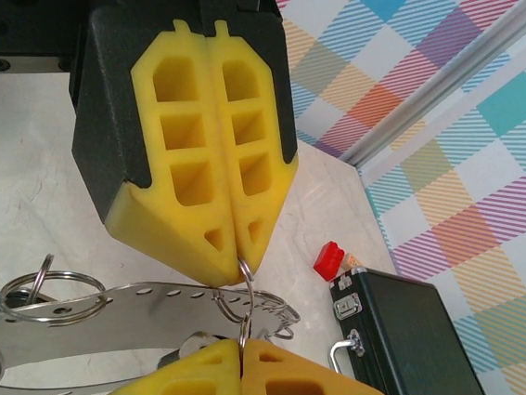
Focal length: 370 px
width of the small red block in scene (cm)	3.5
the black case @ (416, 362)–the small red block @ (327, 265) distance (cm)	17.1
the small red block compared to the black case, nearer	black case
